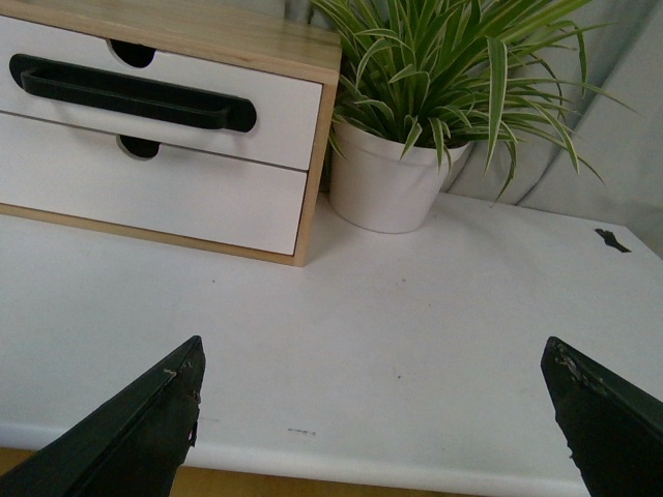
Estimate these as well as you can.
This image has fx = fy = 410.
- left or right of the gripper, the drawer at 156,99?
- Left.
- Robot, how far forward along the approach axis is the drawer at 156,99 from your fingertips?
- 277 millimeters.
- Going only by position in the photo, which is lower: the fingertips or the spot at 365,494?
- The spot at 365,494.
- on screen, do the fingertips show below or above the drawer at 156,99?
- Below.
